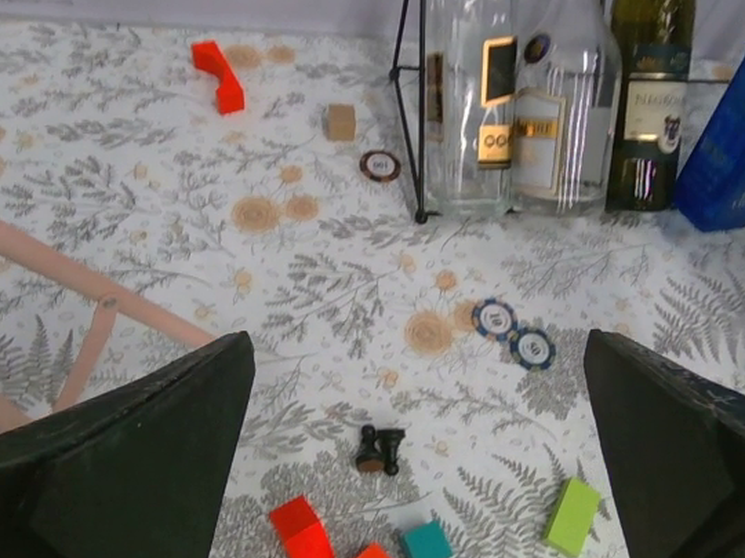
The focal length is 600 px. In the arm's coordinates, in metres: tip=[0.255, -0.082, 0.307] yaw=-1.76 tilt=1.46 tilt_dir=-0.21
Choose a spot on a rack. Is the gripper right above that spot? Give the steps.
Rack: at (418, 199)
Where the gripper would land: (330, 540)
Error right in the image ≈ 0.051 m
Error up in the image ≈ 0.281 m
Image right, in the arm's axes = (cos(yaw), sin(yaw)) = (cos(-1.76), sin(-1.76)) = (-0.188, -0.982)
Image up, in the arm's axes = (-sin(yaw), cos(yaw)) = (0.982, -0.188)
Move = error right · image right + error up · image up = 0.051 · (-0.188, -0.982) + 0.281 · (0.982, -0.188) = (0.266, -0.103) m
Target = tip + move = (0.255, -0.082) + (0.266, -0.103) = (0.521, -0.185) m
Length of the move = √(0.266² + (-0.103)²) = 0.285 m
Lined up (within 0.02 m)? 0.285 ≥ 0.02, so no
